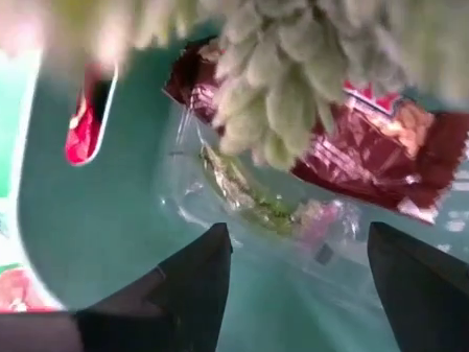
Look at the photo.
Input: What do the fingertips have to move, sideways, up/down and forward/back, to reach the red KitKat wrapper at <385, 163>? Tell me briefly.
Output: Move the gripper 0.024 m to the right, 0.026 m up and 0.001 m back.
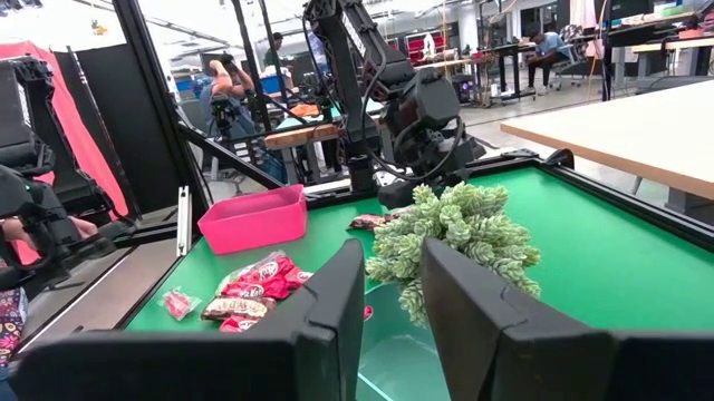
Input: What do the fingertips have to move, sideways, up/down and forward/back, to reach the dark brown candy bar at <227, 306>? Tell me briefly.
Output: Move the gripper 0.172 m to the left, 0.227 m down and 0.275 m forward.
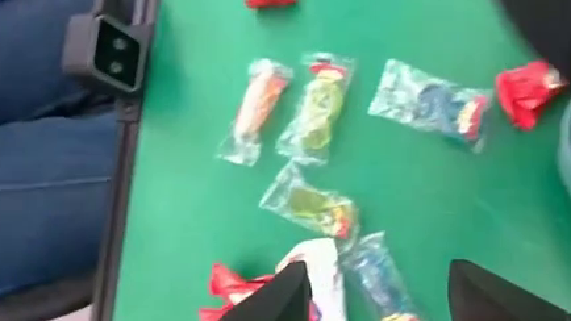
Input: What do the fingertips have to move, sideways, up/down and forward/back, to reach the red wrapper at <529, 84>? Tell me briefly.
Output: Move the gripper 0.100 m to the right, 0.039 m up and 0.159 m forward.
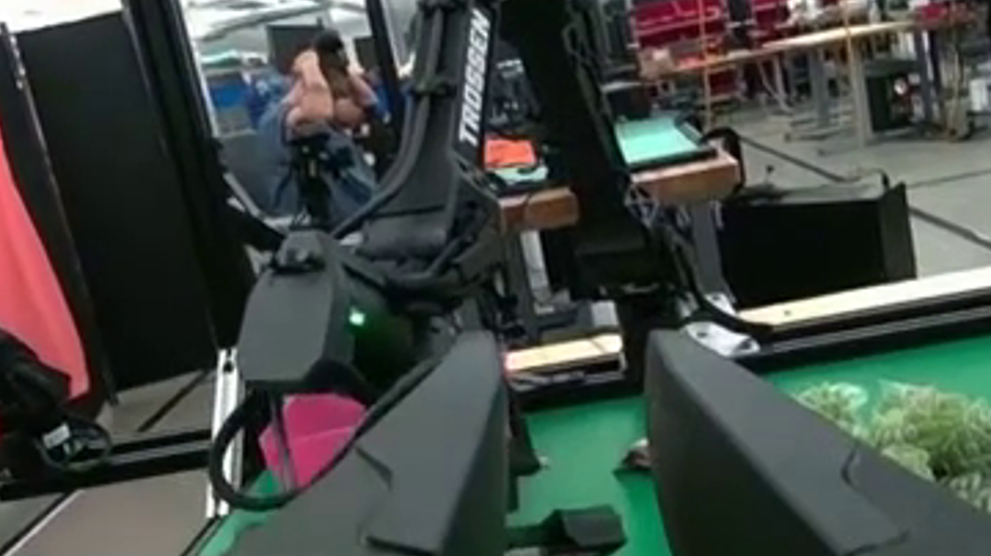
Input: What do the fingertips have to move, sideways, up/down and forward/back, to reach the green spiky plant at <973, 444>? Tell me briefly.
Output: Move the gripper 0.159 m to the right, 0.122 m down and 0.169 m forward.
